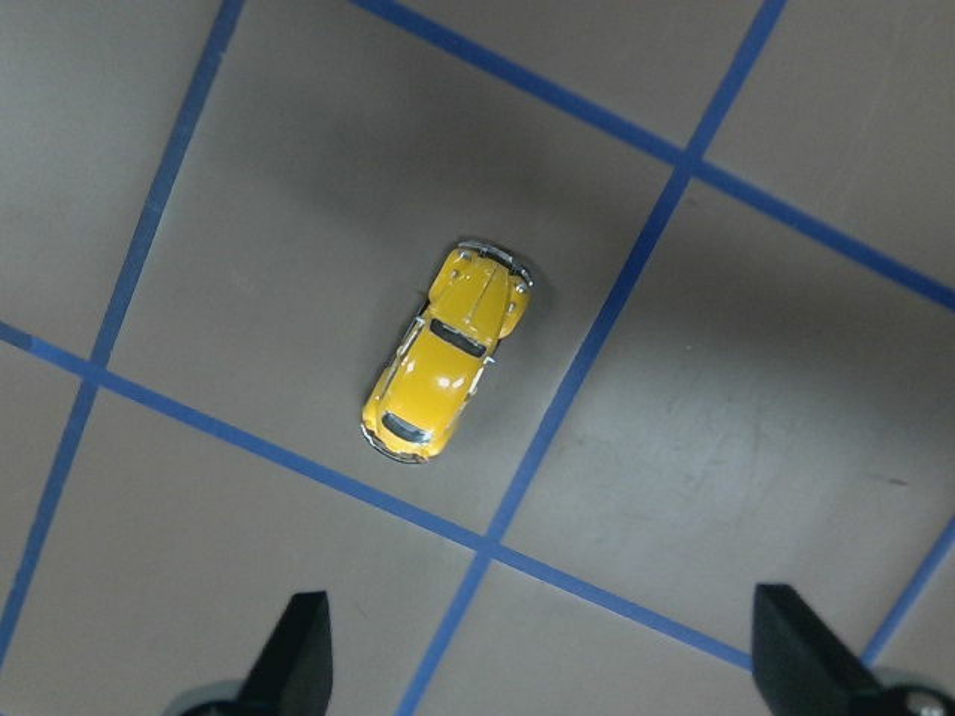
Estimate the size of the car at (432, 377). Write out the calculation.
True span: about 12.6 cm
Edge pixels: (389, 455), (505, 250)
Span in the image = sqrt((505 - 389)^2 + (455 - 250)^2) = 236 px
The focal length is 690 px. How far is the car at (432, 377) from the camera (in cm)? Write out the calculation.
Distance from the camera = focal length * true span / span in the image = 690 * 12.6 / 236 = 36.8 cm
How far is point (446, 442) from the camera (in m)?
0.370
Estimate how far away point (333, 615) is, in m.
0.413
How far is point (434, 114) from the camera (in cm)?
35.1
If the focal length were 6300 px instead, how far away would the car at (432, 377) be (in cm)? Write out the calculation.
Distance from the camera = focal length * true span / span in the image = 6300 * 12.6 / 236 = 336.4 cm
